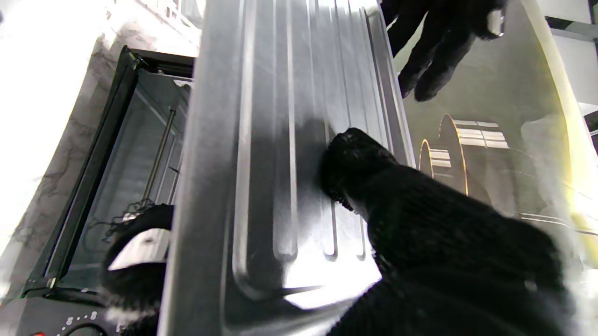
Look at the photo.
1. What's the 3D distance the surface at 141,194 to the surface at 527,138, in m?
0.983 m.
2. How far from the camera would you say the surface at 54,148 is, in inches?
9.4 in.
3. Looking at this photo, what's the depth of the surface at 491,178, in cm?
68.0 cm.
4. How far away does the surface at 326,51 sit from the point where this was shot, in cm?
14.4 cm.
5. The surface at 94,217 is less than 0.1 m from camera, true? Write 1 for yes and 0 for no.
0
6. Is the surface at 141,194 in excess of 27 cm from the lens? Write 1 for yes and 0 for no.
1
